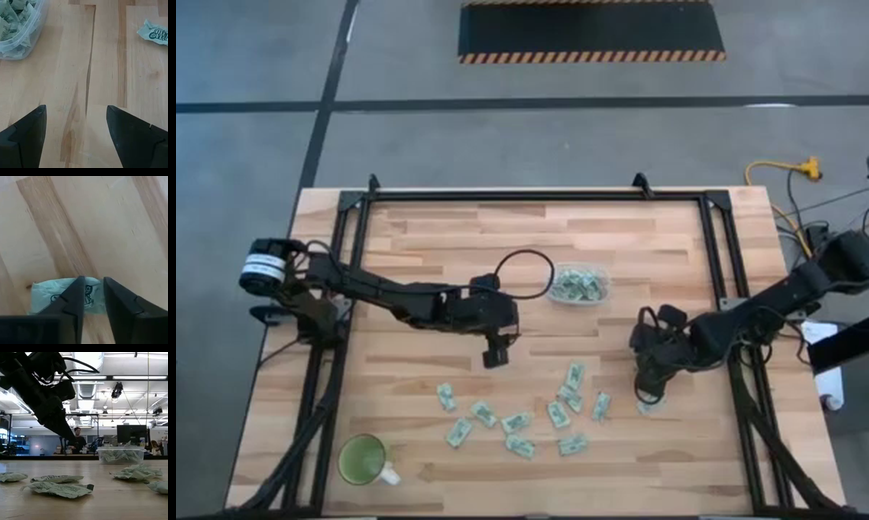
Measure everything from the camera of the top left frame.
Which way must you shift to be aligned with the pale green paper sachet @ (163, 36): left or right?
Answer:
Right
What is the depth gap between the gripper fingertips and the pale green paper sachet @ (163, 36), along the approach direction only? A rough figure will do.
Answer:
10 cm
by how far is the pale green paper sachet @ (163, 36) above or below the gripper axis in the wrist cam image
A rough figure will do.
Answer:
Up by 5 cm
